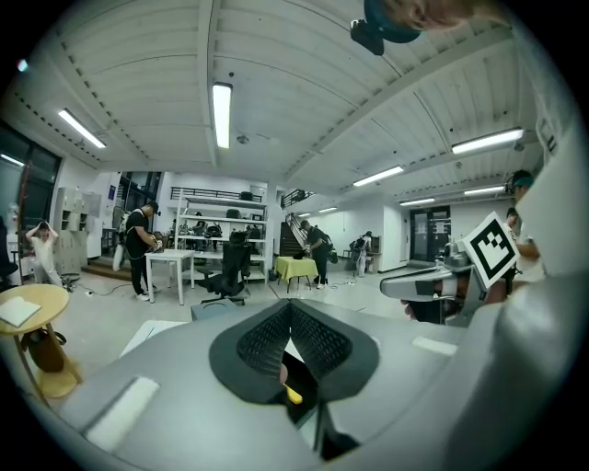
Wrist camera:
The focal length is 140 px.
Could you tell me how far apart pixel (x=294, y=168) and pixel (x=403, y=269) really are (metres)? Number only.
5.38
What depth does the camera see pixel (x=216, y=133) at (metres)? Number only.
1.58
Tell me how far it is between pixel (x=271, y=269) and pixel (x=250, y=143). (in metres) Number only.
2.88
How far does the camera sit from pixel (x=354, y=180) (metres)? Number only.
3.70
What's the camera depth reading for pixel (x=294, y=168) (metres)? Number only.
3.22
